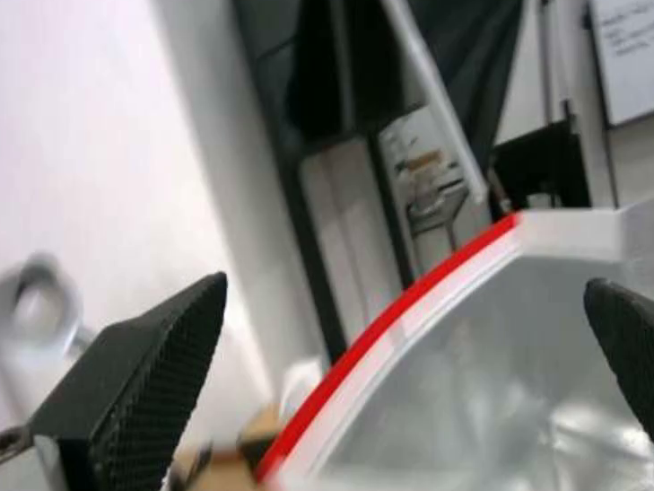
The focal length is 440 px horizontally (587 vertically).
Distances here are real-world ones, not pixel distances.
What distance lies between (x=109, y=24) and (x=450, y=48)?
771 mm

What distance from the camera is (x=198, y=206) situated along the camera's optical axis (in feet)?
2.795

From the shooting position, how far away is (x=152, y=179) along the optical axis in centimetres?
89.9

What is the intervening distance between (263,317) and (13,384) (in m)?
0.862

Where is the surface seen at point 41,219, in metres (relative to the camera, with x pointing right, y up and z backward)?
(-0.671, 0.045, -1.089)

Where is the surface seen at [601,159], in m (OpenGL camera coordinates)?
(1.504, 0.356, -2.257)

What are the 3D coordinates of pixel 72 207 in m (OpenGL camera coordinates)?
(-0.568, 0.062, -1.028)

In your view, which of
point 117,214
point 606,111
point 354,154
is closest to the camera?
point 117,214

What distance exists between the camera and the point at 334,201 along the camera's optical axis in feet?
3.916

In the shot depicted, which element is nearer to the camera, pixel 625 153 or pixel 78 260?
pixel 78 260

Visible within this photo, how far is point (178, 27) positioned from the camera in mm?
854

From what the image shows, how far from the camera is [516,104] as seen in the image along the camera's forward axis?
7.878ft

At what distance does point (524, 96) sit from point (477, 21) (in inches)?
57.00

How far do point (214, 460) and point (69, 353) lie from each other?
14.39 inches

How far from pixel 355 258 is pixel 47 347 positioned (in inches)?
29.45

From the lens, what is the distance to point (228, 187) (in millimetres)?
881

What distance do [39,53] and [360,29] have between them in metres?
0.687

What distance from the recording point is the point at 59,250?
42.66 inches

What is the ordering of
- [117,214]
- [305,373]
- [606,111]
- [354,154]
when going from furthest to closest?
1. [606,111]
2. [354,154]
3. [117,214]
4. [305,373]

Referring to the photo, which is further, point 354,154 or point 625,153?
point 625,153

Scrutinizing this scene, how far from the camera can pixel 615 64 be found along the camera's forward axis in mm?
1983

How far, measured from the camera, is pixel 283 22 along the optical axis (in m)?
0.858

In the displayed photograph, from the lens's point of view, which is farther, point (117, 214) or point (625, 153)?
point (625, 153)
